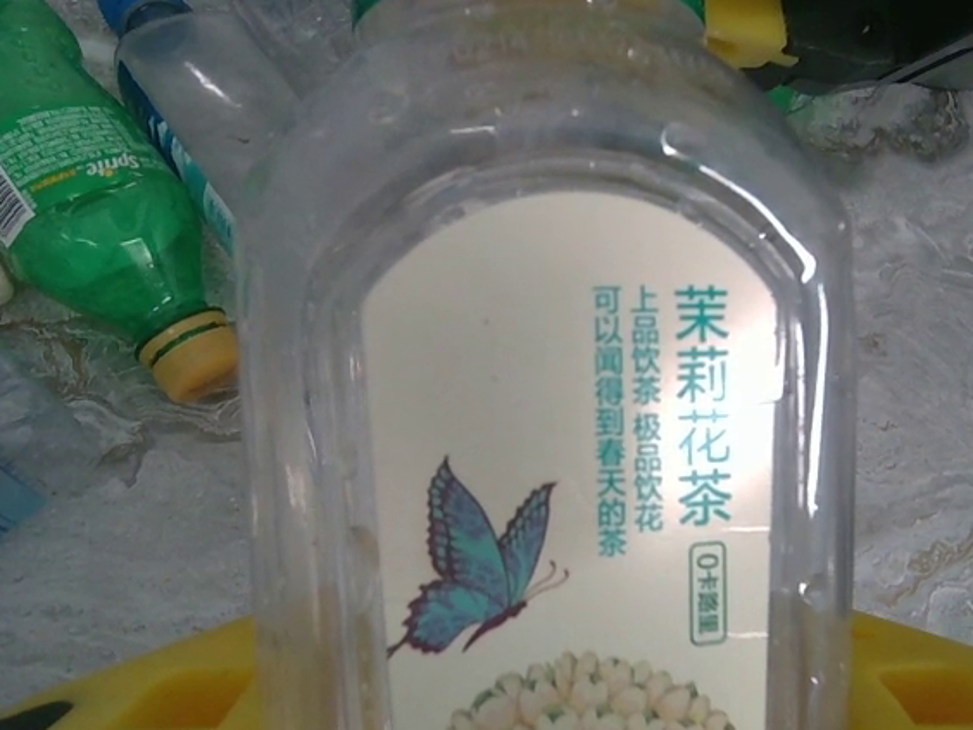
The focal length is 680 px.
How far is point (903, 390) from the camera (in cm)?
35.8
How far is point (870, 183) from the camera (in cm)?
42.5
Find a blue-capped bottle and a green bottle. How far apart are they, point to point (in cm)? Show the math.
Blue-capped bottle: pixel (202, 87), depth ≈ 24.6 cm
Green bottle: pixel (94, 220), depth ≈ 21.1 cm
Gap across the image ≈ 5.9 cm
Depth gap = 24.6 - 21.1 = 3.5 cm
Distance = √(gap across the image² + depth gap²) = √(5.9² + 3.5²) = 6.9 cm
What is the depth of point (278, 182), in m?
0.065
